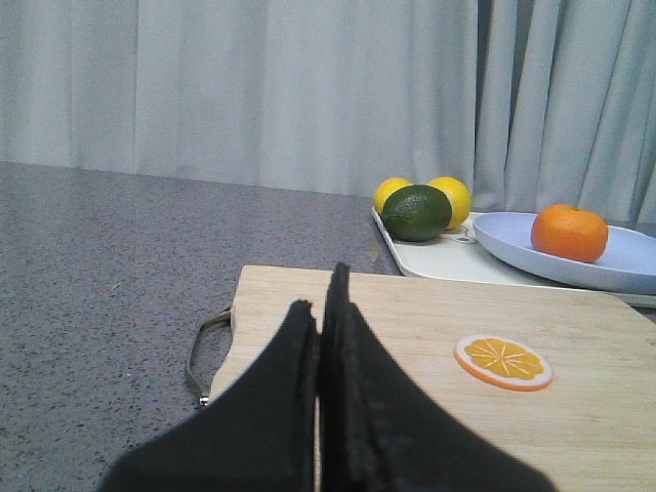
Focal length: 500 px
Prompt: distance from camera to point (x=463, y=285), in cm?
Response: roughly 43.1 centimeters

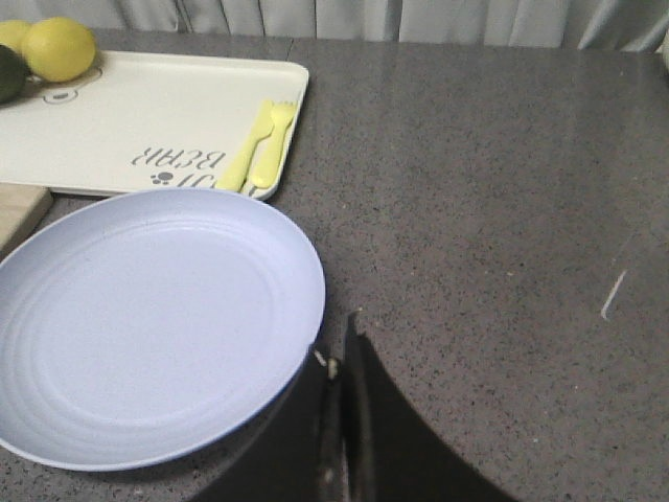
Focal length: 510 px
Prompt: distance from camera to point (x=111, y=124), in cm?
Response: roughly 53.2 centimeters

